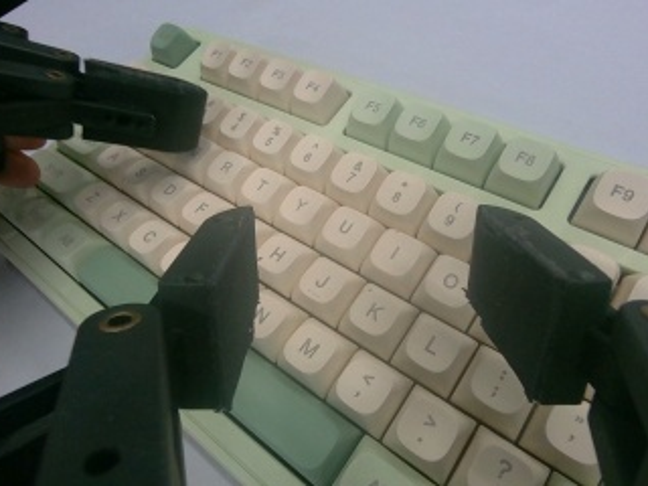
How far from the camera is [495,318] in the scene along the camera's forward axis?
0.283ft

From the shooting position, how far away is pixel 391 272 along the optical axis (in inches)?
5.17

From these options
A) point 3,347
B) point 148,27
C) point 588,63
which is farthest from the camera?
point 148,27

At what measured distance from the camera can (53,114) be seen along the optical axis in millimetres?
136

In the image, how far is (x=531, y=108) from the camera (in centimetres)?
19.6

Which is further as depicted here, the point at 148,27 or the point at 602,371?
the point at 148,27

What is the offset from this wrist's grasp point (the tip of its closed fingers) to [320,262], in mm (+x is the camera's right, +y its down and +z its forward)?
(-12, -2, 27)

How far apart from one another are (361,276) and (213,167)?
7.4 centimetres

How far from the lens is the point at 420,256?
0.131 meters

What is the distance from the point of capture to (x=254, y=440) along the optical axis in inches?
4.89

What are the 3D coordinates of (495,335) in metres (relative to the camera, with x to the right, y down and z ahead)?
(0.034, 0.018, 0.087)

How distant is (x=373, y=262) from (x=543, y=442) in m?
0.064

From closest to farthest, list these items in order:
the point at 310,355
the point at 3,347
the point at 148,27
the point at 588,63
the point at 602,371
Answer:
the point at 602,371 < the point at 310,355 < the point at 3,347 < the point at 588,63 < the point at 148,27

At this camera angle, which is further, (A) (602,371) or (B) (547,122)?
(B) (547,122)

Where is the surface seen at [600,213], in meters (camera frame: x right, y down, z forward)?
(0.078, -0.008, 0.122)

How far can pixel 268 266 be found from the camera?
0.466 feet

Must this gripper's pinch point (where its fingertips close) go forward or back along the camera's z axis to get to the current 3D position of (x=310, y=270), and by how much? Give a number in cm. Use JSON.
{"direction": "forward", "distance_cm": 2.6}

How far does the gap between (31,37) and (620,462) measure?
416 mm

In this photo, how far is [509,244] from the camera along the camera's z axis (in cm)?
8.1

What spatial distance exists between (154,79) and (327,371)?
113mm

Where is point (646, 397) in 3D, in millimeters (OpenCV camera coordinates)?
(42, 20, 55)

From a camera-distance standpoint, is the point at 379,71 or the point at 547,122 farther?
the point at 379,71

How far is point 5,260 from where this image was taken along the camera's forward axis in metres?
0.207

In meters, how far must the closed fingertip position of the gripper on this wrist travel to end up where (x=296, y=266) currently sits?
0.034

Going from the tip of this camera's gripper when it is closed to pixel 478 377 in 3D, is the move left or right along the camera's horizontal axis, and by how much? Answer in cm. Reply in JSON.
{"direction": "right", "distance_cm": 2.8}

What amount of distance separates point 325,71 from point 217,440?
137 millimetres

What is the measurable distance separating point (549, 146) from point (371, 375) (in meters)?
0.088
